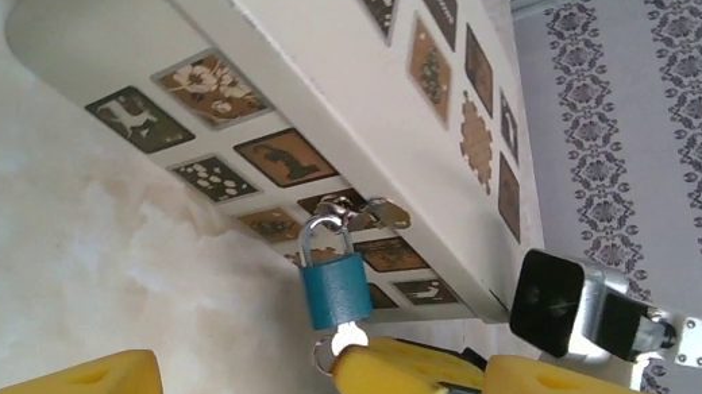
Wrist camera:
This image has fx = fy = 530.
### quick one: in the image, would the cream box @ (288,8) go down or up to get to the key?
Down

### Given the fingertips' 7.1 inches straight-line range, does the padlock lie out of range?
No

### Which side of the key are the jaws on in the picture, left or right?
Left

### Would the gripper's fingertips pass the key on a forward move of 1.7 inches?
No

